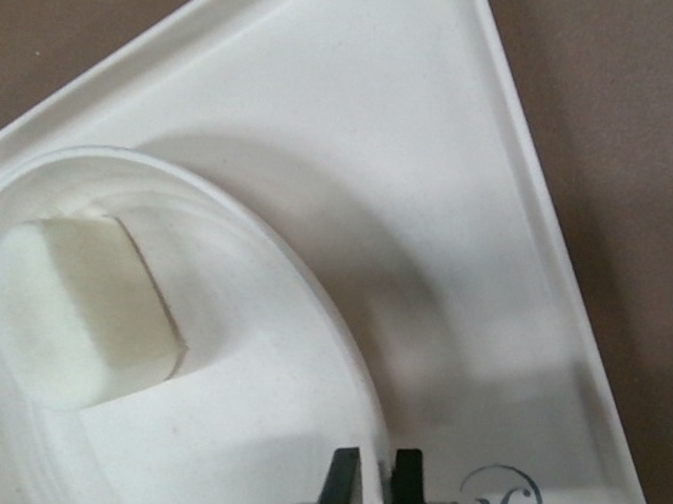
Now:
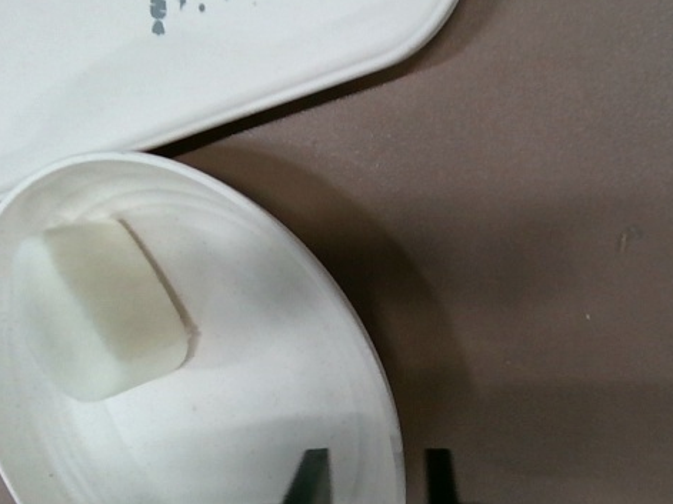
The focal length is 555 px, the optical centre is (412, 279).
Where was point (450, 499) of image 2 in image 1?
on the gripper
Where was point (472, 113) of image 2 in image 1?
out of view
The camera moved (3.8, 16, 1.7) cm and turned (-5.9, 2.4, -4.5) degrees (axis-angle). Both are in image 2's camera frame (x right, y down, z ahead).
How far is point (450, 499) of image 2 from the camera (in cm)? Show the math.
In image 1: it moves with the camera, so can't triangulate
Depth ≈ 13.1 cm
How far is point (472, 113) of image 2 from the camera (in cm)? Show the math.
In image 1: out of view, so can't triangulate
Depth ≈ 15.5 cm
